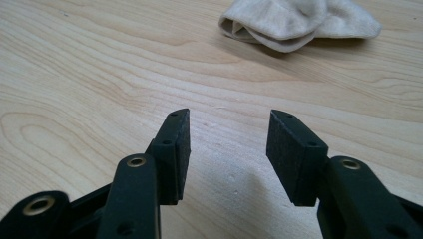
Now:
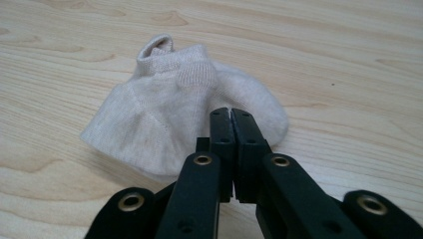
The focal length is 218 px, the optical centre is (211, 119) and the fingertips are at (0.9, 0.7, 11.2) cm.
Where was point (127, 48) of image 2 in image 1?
out of view
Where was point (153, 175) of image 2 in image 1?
[278, 42]
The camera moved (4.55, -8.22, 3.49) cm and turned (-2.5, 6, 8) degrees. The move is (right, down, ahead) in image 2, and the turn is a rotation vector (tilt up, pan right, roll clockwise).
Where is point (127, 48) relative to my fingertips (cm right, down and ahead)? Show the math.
In image 1: out of view, so can't triangulate
Depth by eye ≈ 19.6 cm
Right of the camera = (x - centre x) · depth / focal length = (127 - 211) · 19.6 / 218 = -7.6 cm
Down from the camera = (y - centre y) · depth / focal length = (48 - 119) · 19.6 / 218 = -6.4 cm
Offset = (right, down, depth) - fingertips = (-7.6, -6.4, 19.6) - (0.9, 0.7, 11.2) = (-8.5, -7.1, 8.4) cm
Would closing now pinch that exact spot? no
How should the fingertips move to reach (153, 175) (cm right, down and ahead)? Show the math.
In image 1: (278, 42)
Lens distortion: small
Without the rotation = (278, 42) rotated by (2.5, -6, -8) degrees = (243, 26)
Parallax in y = 26 - 175 = -149 px
Pixels from centre = 26 - 119 = -93 px
Depth = (focal length · move down - pixels from centre · move ahead) / parallax = (218 · (-8.22) - (-93) · 3.49) / (-149) = (-1791.96 - (-324.57)) / (-149) = -1467.39 / (-149) = 9.8 cm
Right of the camera = (x - centre x) · depth / focal length = (153 - 211) · 9.8 / 218 = -2.6 cm
Down from the camera = (y - centre y) · depth / focal length = (175 - 119) · 9.8 / 218 = 2.5 cm
Offset = (right, down, depth) - fingertips = (-2.6, 2.5, 9.8) - (0.9, 0.7, 11.2) = (-3.5, 1.8, -1.4) cm
Would closing now pinch that exact spot? maybe
